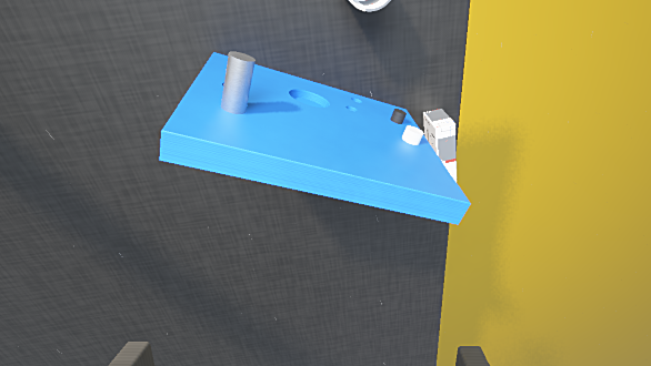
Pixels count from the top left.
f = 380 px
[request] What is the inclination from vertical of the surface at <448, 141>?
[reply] about 90°
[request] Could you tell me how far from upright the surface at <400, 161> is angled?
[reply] about 0°
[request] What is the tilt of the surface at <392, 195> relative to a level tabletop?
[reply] about 0°
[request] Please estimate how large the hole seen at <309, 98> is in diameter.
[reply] about 40 millimetres
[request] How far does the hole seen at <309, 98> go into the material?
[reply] about 8 millimetres
